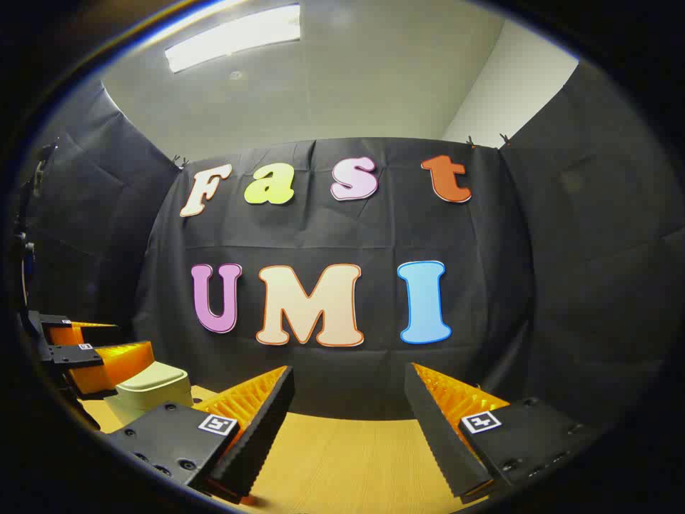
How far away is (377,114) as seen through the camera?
2.14m

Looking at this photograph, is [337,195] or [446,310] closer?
[446,310]

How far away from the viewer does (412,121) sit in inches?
86.63

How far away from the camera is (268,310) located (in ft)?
2.56

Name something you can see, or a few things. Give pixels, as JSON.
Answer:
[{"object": "wooden desktop", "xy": [352, 457]}, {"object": "garbage bin", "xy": [153, 385]}]

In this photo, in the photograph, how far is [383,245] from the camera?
813 mm

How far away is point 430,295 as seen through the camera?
71.4cm

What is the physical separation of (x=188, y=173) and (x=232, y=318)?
1.08 m

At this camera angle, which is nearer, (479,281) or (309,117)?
(479,281)

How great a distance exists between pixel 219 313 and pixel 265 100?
248.3 cm

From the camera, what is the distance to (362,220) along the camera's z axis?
87.3cm

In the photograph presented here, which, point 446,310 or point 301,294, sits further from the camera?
point 301,294

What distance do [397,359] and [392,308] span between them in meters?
0.20

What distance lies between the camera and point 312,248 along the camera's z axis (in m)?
0.84

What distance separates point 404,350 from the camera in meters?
0.67

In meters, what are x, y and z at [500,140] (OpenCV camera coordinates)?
(1.139, -0.980, 1.158)

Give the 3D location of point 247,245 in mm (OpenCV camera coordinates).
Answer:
(-389, -56, 880)

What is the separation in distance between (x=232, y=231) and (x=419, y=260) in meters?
0.78
